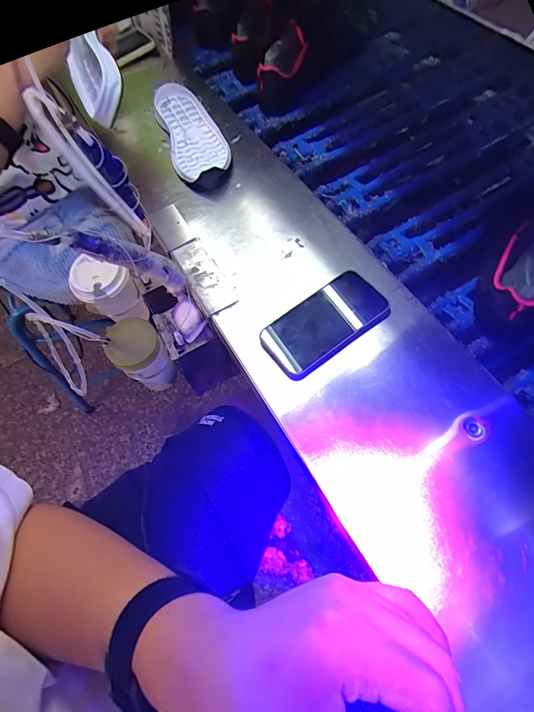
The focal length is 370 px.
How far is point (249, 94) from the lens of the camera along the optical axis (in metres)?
0.810

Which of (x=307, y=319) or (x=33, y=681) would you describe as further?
(x=307, y=319)

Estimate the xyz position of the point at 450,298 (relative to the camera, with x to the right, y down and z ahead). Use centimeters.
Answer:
(26.4, -8.2, 53.2)

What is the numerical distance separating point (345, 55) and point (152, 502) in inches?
35.94

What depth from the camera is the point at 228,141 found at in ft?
2.198

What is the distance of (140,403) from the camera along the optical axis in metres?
1.301

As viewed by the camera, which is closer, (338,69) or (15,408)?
(338,69)

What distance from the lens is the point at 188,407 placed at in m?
1.272

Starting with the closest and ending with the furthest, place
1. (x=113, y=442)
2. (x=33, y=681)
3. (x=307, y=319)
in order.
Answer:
(x=33, y=681), (x=307, y=319), (x=113, y=442)

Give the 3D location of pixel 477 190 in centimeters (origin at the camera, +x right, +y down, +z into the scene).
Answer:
(35.1, -27.7, 62.0)

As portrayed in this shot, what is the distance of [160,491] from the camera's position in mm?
544

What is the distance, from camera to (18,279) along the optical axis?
0.732m

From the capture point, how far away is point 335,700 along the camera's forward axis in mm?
144

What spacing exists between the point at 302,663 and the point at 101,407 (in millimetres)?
1322

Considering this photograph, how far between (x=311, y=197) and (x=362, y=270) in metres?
0.168

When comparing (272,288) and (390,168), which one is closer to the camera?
(272,288)

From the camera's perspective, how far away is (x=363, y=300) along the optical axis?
1.589ft

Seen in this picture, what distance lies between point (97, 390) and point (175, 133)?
972mm

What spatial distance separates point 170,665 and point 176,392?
45.30 inches

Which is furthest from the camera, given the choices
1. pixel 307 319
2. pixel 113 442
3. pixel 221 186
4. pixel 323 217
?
pixel 113 442

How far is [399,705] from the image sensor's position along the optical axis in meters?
0.145

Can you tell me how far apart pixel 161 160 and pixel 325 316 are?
0.560m

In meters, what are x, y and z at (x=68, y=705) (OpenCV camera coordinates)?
(-0.141, 0.249, 0.264)
